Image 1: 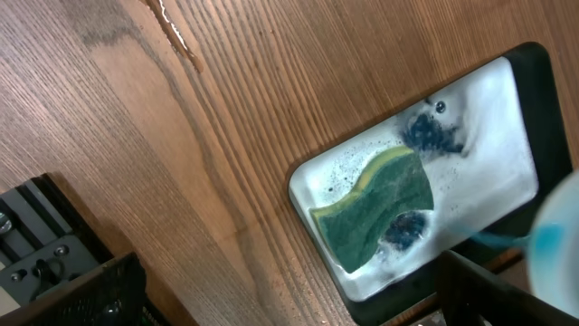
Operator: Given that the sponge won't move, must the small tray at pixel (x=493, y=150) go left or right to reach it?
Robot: left
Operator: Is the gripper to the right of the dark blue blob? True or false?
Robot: false
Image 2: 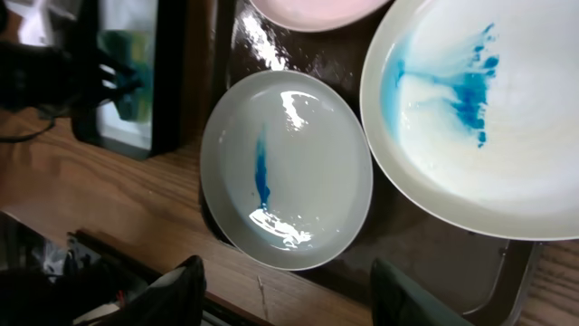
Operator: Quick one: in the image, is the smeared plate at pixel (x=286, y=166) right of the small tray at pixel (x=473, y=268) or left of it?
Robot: left
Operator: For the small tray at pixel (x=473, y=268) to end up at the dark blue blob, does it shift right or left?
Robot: left
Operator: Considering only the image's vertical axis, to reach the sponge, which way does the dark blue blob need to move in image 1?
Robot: down
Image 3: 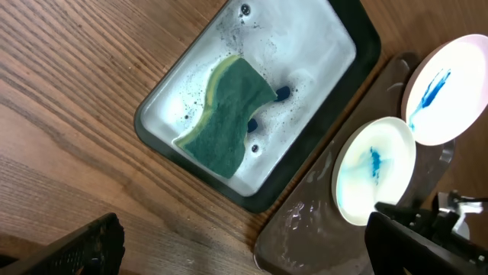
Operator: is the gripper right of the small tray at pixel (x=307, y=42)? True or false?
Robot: false
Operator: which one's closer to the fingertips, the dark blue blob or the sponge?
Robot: sponge
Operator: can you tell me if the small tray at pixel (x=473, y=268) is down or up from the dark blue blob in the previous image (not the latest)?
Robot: down
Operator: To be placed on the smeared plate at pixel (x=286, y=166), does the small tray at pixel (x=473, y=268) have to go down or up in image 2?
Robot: up
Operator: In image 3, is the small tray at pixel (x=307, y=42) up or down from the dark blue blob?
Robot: up
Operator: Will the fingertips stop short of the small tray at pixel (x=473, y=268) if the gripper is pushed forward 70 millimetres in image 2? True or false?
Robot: true
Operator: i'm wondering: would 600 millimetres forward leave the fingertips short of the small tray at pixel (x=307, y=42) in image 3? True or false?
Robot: false
